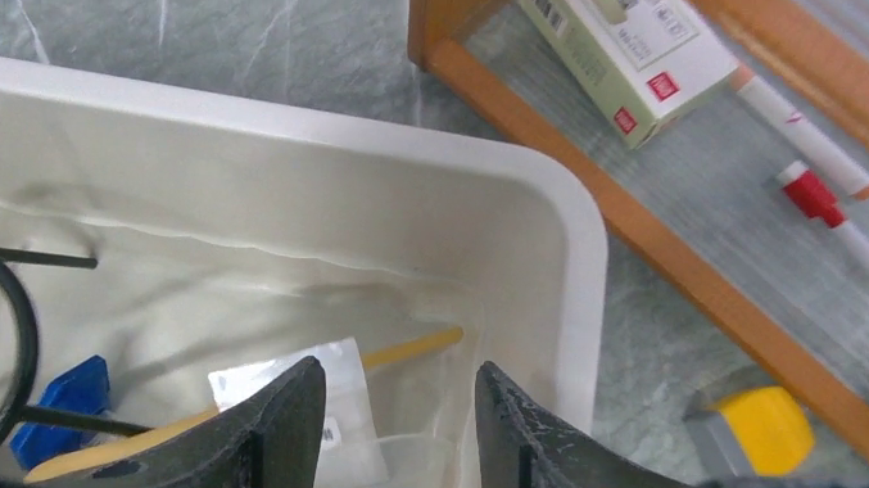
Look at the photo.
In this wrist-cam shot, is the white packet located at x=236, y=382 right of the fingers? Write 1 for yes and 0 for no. 0
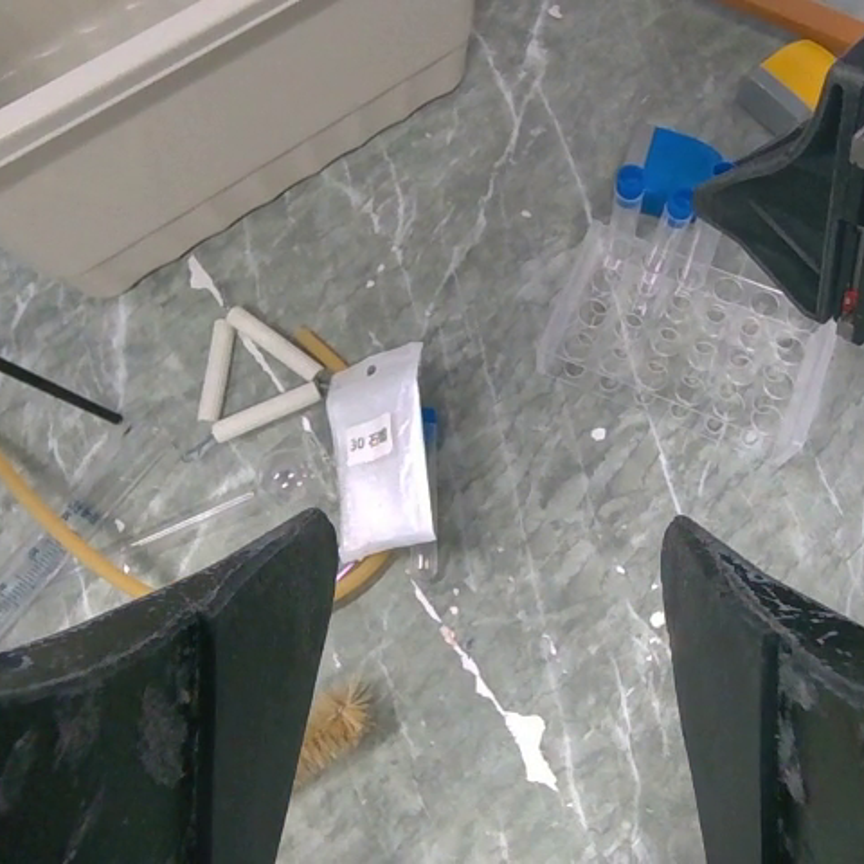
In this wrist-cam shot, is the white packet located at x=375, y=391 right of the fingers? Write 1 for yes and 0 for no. 0
